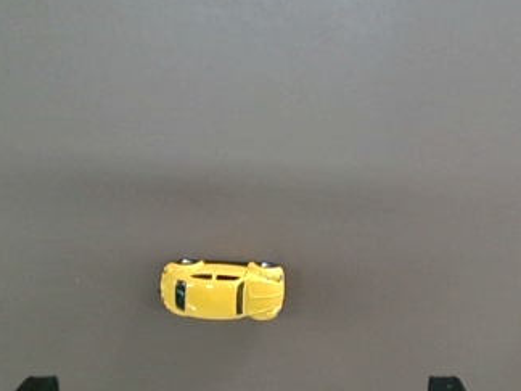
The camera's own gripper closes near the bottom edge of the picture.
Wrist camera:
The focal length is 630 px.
<question>I want to know the distance between the gripper fingertips and the yellow beetle car. Answer in a sentence.</question>
<answer>It measures 35.5 cm.</answer>
